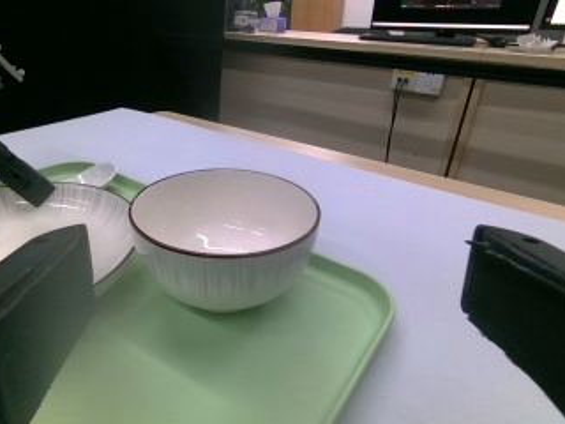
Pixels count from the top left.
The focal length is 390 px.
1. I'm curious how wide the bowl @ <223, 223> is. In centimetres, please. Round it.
10 cm
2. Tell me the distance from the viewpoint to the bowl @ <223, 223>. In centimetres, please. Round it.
29 cm
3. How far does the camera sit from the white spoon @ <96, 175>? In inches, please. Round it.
16 in
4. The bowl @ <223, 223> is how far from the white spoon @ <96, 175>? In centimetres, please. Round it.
18 cm
